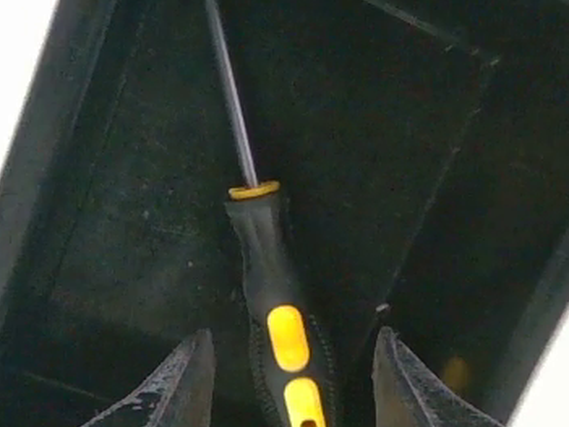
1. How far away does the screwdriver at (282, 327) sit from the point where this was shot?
~195 millimetres
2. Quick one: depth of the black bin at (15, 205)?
~142 millimetres
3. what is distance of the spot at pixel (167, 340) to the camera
~217 millimetres
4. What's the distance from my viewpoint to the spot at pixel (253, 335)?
~206 millimetres
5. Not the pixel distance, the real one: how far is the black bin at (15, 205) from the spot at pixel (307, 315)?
~89 millimetres
